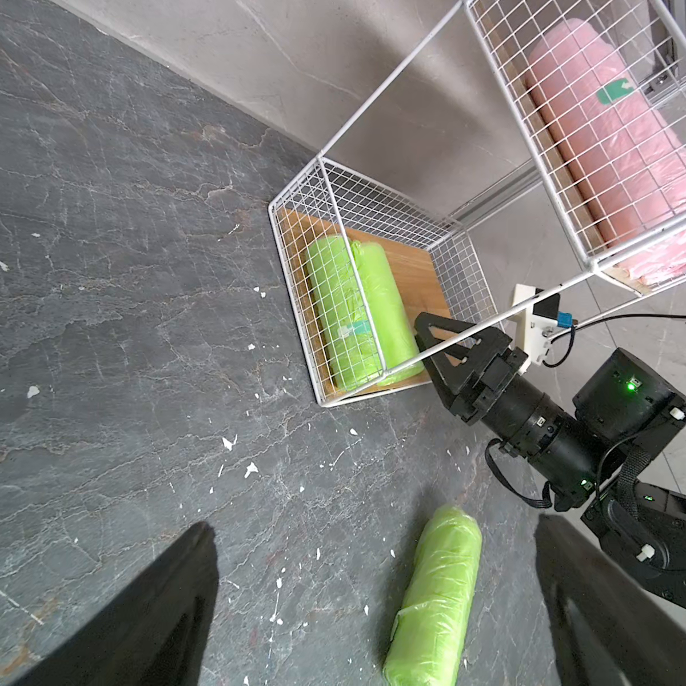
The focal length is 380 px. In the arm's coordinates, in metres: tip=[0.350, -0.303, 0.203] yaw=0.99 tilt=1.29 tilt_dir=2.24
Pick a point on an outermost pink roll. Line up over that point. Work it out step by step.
Outermost pink roll: at (637, 175)
Spot straight below the gripper: (113, 604)
Error right in the image ≈ 0.101 m
Error up in the image ≈ 0.168 m
Image right, in the arm's axes = (cos(yaw), sin(yaw)) = (cos(0.99), sin(0.99)) = (0.549, 0.836)
Image up, in the arm's axes = (-sin(yaw), cos(yaw)) = (-0.836, 0.549)
Move = error right × image right + error up × image up = 0.101 × (0.549, 0.836) + 0.168 × (-0.836, 0.549) = (-0.085, 0.177) m
Target = tip + move = (0.350, -0.303) + (-0.085, 0.177) = (0.265, -0.126) m
Distance to move = √((-0.085)² + 0.177²) = 0.196 m
Lined up before moving (within 0.02 m)? 0.196 ≥ 0.02, so no
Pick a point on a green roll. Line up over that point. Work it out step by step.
Green roll: at (431, 620)
Spot straight below the gripper: (113, 604)
Error right in the image ≈ 0.214 m
Error up in the image ≈ 0.000 m
Image right, in the arm's axes = (cos(yaw), sin(yaw)) = (cos(0.99), sin(0.99)) = (0.549, 0.836)
Image up, in the arm's axes = (-sin(yaw), cos(yaw)) = (-0.836, 0.549)
Move = error right × image right + error up × image up = 0.214 × (0.549, 0.836) + 0.000 × (-0.836, 0.549) = (0.117, 0.179) m
Target = tip + move = (0.350, -0.303) + (0.117, 0.179) = (0.467, -0.124) m
Distance to move = √(0.117² + 0.179²) = 0.214 m
Lined up before moving (within 0.02 m)? 0.214 ≥ 0.02, so no
